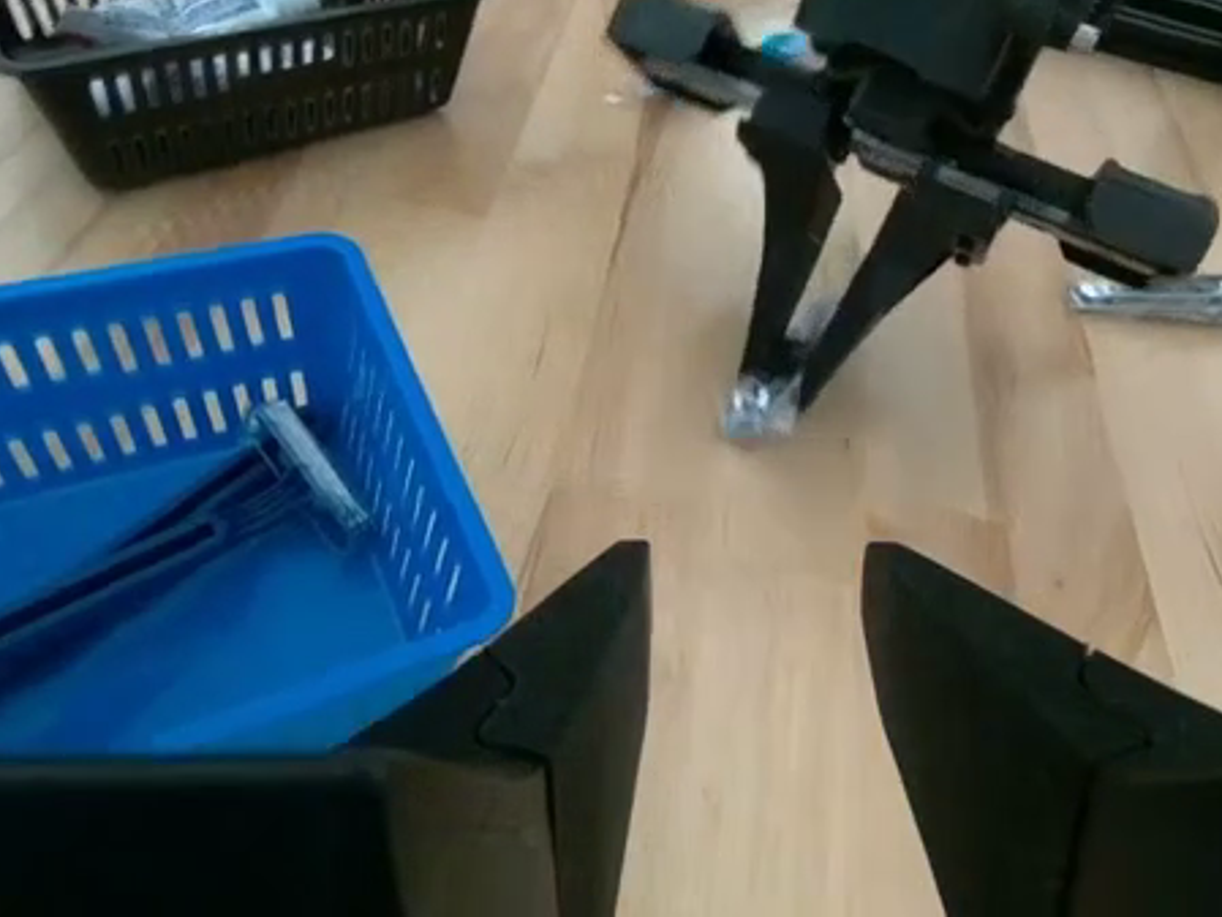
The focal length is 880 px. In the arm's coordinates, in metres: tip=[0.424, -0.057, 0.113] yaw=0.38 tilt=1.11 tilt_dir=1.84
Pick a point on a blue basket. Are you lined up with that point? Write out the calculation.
Blue basket: pixel (25, 409)
Going straight down, the gripper lands at: (618, 873)
Error right in the image ≈ -0.146 m
Error up in the image ≈ 0.081 m
Image right, in the arm's axes = (cos(yaw), sin(yaw)) = (cos(0.38), sin(0.38)) = (0.929, 0.371)
Image up, in the arm's axes = (-sin(yaw), cos(yaw)) = (-0.371, 0.929)
Move = error right × image right + error up × image up = -0.146 × (0.929, 0.371) + 0.081 × (-0.371, 0.929) = (-0.166, 0.021) m
Goal = tip + move = (0.424, -0.057) + (-0.166, 0.021) = (0.258, -0.036) m
Distance to move = √((-0.166)² + 0.021²) = 0.167 m
Lined up (within 0.02 m)? 0.167 ≥ 0.02, so no
